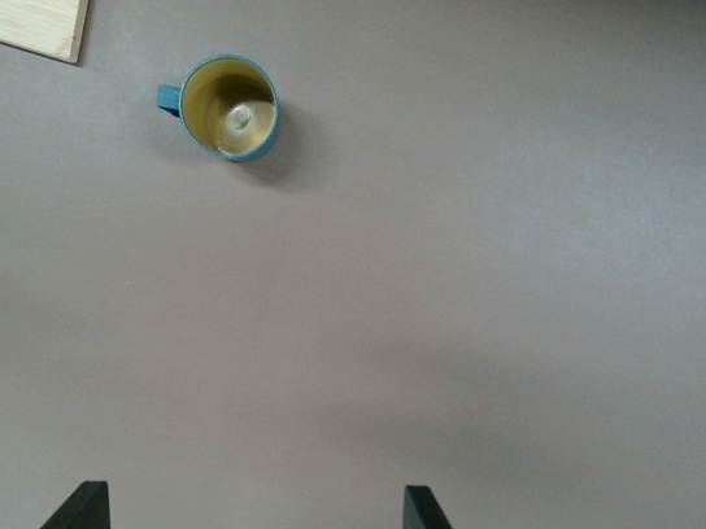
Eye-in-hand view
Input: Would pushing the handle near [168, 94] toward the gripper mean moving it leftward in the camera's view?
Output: no
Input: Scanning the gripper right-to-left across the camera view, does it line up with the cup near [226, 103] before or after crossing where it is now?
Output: after
